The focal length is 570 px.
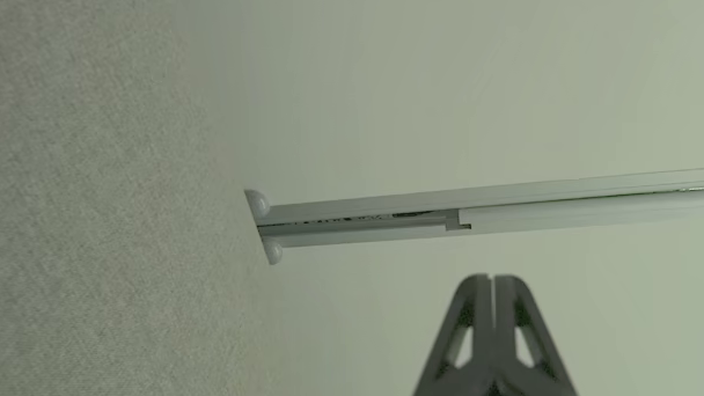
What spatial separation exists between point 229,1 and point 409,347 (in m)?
0.531

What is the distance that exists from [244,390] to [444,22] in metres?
0.480

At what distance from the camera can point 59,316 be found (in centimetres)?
23.0

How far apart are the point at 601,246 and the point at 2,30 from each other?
71.6cm

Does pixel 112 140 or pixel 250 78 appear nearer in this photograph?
pixel 112 140

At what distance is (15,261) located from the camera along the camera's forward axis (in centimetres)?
21.7

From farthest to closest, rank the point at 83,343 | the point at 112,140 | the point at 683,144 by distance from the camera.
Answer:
the point at 683,144
the point at 112,140
the point at 83,343

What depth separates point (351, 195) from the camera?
2.628 ft

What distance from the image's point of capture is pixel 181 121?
0.354 metres

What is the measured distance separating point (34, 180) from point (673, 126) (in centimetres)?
68.1

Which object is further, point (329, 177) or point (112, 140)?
point (329, 177)

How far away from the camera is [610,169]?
2.322 ft

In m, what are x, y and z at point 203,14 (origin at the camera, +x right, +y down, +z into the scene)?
(-0.160, -0.208, 0.731)

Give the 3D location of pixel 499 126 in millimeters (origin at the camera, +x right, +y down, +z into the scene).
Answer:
(188, -94, 716)

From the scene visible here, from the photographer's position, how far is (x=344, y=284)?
86.0 centimetres

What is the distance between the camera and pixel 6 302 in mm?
210

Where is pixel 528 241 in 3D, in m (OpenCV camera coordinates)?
(0.248, 0.059, 0.776)

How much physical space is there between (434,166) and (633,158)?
0.871 ft

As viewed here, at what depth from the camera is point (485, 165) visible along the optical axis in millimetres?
742

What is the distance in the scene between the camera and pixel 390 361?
0.905 meters

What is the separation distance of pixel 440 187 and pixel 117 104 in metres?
0.525

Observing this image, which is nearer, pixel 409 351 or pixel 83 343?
pixel 83 343

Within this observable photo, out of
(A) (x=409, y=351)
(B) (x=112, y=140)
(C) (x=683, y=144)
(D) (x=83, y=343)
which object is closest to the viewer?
(D) (x=83, y=343)
